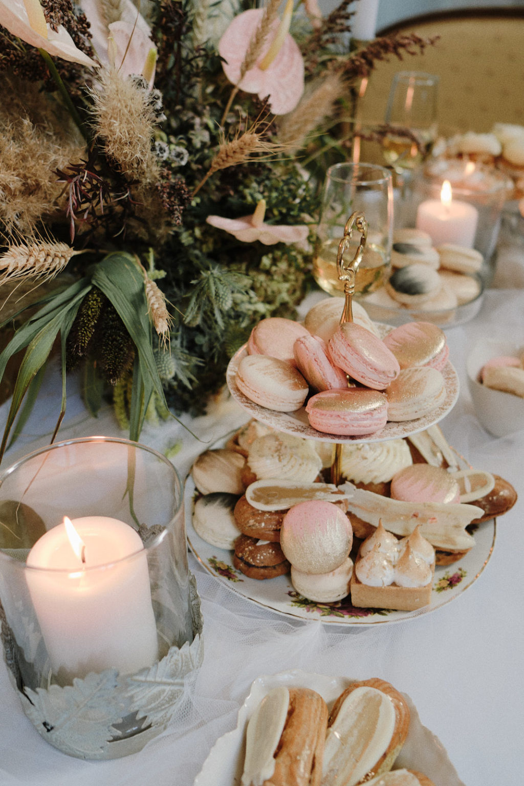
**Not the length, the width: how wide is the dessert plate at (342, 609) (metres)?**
~0.173 m.

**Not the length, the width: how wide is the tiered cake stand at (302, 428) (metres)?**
~0.199 m.

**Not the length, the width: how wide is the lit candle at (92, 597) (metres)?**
~0.061 m.

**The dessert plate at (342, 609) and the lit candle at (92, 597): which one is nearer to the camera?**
The lit candle.

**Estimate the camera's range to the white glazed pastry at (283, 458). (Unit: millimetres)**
~601 mm.

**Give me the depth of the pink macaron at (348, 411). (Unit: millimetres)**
~496 mm.

